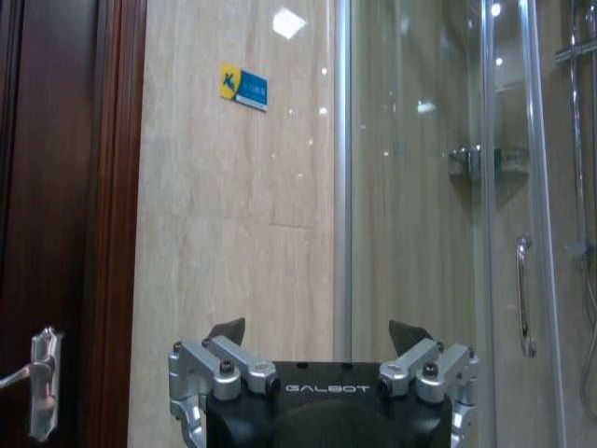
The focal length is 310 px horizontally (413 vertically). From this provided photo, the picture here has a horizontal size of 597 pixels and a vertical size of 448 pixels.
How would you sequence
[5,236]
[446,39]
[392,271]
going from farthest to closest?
[392,271]
[446,39]
[5,236]

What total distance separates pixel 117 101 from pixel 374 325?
0.654 metres

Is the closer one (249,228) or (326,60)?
(249,228)

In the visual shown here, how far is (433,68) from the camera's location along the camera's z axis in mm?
711

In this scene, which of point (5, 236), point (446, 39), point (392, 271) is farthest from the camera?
point (392, 271)

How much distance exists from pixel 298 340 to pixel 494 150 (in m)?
0.523

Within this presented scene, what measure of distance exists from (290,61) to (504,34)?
0.477 m

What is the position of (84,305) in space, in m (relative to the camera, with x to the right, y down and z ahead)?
(-0.391, 0.108, 0.535)

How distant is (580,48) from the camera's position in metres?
1.069

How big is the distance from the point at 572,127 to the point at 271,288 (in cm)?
118.9

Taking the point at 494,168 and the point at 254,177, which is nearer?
the point at 494,168

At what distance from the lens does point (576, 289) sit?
108.5cm

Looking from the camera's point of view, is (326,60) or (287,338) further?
(326,60)

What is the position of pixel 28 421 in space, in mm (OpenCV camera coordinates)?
(-475, 254, 518)

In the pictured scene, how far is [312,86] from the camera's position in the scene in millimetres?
838

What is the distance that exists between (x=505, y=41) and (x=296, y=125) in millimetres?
464

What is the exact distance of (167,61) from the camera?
62.0 centimetres

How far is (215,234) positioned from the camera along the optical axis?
0.648m

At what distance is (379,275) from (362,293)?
0.181 feet

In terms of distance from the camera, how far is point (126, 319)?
20.76 inches

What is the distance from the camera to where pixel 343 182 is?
0.834m

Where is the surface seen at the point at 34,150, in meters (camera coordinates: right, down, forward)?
(-0.498, -0.103, 0.557)

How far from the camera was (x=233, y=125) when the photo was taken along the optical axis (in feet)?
2.272
